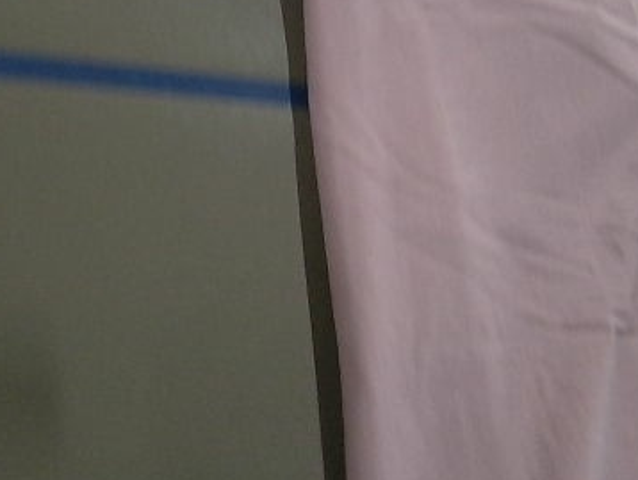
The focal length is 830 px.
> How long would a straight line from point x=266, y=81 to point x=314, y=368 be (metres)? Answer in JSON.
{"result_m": 0.10}
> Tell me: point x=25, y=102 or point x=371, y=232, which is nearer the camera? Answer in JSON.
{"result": "point x=25, y=102"}
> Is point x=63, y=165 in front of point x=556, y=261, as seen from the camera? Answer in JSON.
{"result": true}
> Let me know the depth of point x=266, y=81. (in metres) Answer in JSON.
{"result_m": 0.29}
